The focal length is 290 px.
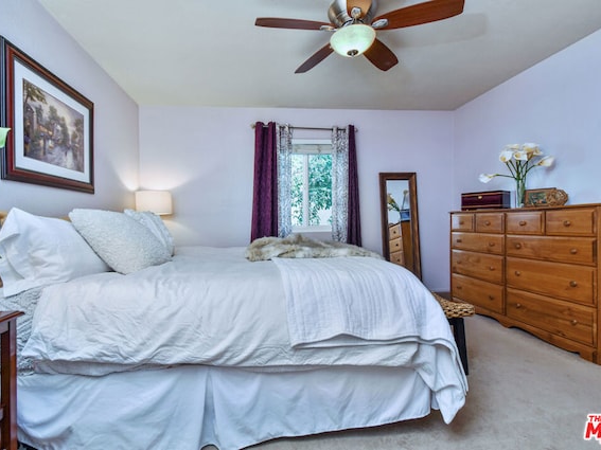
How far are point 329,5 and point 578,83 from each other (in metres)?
2.20

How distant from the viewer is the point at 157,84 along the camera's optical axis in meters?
2.91

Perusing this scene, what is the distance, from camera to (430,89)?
10.5ft

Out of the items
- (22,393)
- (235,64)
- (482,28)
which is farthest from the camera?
(235,64)

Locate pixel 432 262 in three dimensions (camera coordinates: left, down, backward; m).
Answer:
(-1.78, 0.50, -3.93)

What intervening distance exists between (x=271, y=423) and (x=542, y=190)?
2.98m

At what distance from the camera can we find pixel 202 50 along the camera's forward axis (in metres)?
2.36

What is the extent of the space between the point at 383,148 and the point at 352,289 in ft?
9.60

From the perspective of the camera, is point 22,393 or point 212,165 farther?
point 212,165

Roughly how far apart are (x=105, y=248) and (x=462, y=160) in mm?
3984

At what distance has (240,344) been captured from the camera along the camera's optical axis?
4.10 feet

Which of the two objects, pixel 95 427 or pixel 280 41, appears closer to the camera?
pixel 95 427

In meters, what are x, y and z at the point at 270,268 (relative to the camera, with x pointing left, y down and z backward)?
(0.17, 0.25, -1.64)

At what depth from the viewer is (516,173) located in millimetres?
2802

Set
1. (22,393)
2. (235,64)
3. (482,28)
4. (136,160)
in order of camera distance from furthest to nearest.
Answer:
1. (136,160)
2. (235,64)
3. (482,28)
4. (22,393)

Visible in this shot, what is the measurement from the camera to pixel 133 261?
5.14ft

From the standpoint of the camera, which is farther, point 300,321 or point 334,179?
point 334,179

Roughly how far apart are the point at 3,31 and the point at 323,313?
2.25m

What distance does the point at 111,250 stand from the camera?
1.55m

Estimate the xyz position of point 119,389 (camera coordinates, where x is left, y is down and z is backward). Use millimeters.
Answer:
(803, 725, -1261)

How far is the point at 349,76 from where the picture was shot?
282 cm

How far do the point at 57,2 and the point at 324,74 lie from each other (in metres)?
2.02

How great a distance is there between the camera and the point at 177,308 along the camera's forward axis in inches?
49.3
